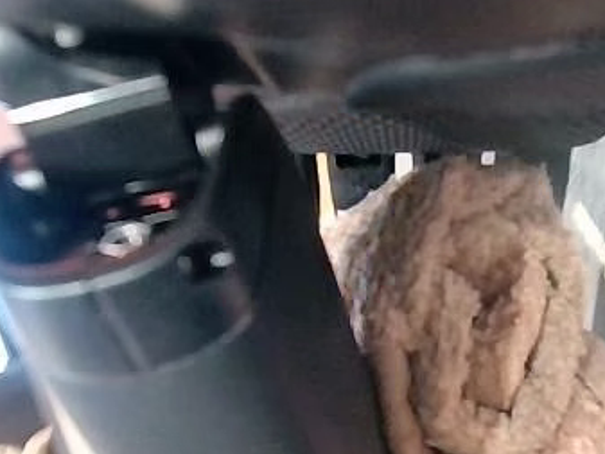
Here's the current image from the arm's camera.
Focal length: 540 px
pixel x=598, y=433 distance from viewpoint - 6.8 centimetres.
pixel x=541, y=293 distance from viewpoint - 7.0 centimetres.
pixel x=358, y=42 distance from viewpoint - 5.5 centimetres.
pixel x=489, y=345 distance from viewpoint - 6.9 centimetres.
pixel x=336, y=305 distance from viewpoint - 7.1 centimetres.
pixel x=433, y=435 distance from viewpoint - 7.3 centimetres.
